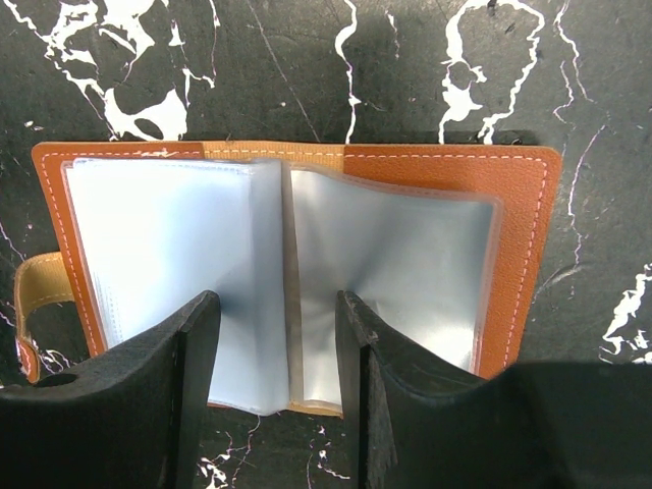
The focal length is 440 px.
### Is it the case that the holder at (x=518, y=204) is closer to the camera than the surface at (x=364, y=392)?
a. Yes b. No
b

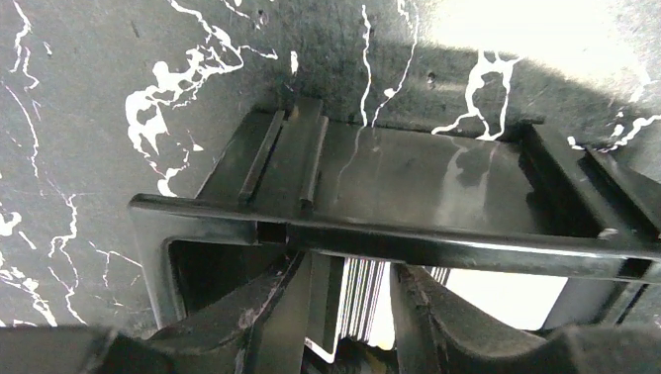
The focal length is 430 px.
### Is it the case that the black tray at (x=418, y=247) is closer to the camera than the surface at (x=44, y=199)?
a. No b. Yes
b

